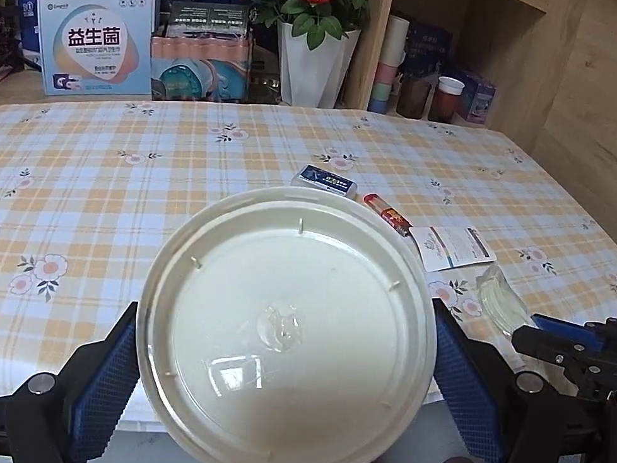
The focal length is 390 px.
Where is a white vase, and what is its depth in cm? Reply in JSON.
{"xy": [312, 76], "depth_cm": 76.6}
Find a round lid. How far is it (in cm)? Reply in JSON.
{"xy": [287, 338], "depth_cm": 11.8}
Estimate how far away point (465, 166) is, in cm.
67.5
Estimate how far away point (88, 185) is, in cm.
46.8
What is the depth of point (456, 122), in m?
0.934
